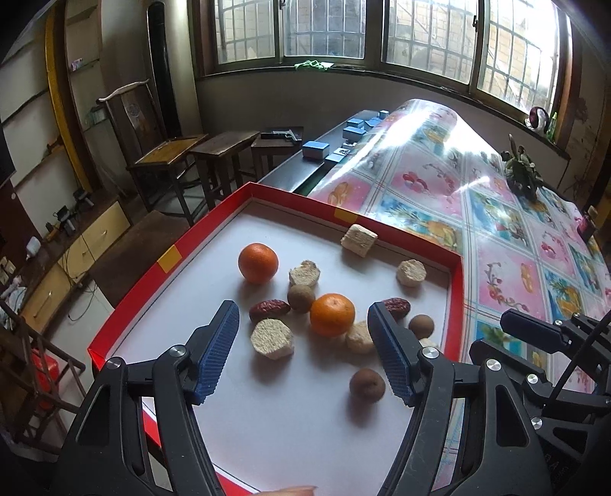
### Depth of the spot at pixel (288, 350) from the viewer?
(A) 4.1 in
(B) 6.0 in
(B)

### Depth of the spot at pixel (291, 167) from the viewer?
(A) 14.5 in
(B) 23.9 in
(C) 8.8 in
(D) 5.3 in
(A)

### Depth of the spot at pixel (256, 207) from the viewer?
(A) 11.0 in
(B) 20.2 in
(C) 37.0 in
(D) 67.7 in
(A)

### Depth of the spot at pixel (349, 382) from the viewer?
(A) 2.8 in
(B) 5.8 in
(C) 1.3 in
(B)

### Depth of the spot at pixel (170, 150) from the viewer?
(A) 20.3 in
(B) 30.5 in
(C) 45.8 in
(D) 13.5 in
(C)

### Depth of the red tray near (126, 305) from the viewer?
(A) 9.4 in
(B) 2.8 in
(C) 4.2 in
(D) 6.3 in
(D)

